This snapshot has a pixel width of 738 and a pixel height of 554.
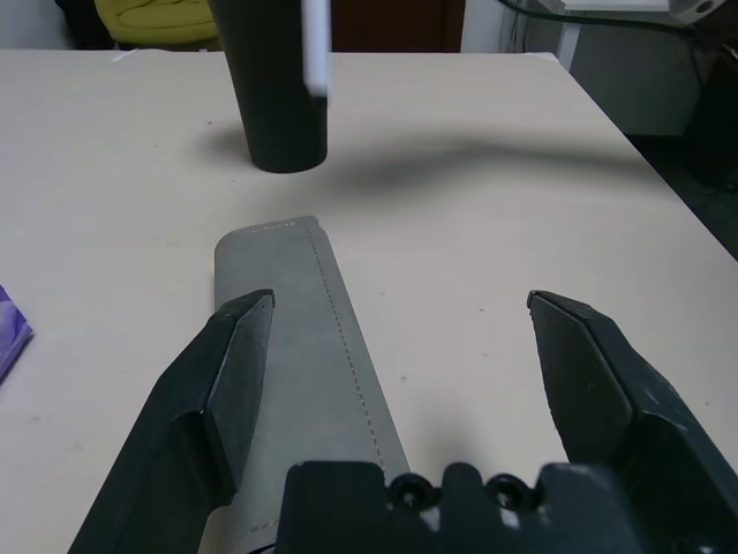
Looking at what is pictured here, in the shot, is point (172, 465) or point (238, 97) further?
point (238, 97)

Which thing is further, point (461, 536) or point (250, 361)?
point (250, 361)

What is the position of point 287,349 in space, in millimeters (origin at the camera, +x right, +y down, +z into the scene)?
(-30, 26, 168)

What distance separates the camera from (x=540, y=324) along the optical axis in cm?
11.6

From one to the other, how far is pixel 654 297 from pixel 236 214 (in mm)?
246

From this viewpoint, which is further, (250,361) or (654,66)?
(654,66)

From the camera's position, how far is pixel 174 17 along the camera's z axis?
4.317ft

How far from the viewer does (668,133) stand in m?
2.036

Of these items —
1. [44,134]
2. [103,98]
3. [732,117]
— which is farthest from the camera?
[732,117]

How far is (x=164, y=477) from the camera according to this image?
69mm

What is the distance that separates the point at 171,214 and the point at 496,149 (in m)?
0.253

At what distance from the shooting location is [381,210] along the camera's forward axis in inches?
11.69

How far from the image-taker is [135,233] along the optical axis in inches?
11.00

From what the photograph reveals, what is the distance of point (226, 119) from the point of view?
1.415ft

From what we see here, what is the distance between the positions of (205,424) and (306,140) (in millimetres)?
283

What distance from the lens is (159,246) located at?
0.880 feet

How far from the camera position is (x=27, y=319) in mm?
222

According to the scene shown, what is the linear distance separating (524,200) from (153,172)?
27.3 centimetres

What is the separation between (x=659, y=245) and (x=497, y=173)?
11.9 centimetres

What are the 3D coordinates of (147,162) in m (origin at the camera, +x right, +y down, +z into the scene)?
(-0.178, -0.092, 0.360)

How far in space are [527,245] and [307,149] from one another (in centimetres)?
17.2

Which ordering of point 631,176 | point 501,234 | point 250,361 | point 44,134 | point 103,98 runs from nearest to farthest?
point 250,361 → point 501,234 → point 631,176 → point 44,134 → point 103,98

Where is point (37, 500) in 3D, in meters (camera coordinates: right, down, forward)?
(-0.113, 0.076, 0.153)
